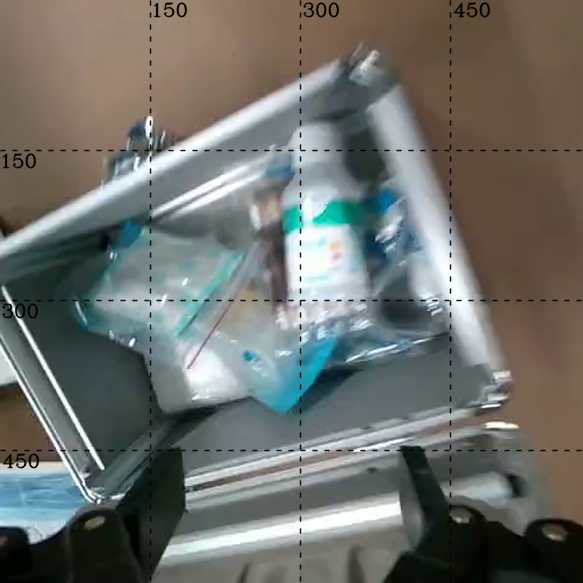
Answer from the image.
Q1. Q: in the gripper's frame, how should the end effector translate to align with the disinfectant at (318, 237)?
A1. right 0.8 cm, up 7.3 cm

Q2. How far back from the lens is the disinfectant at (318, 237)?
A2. 24.6 cm

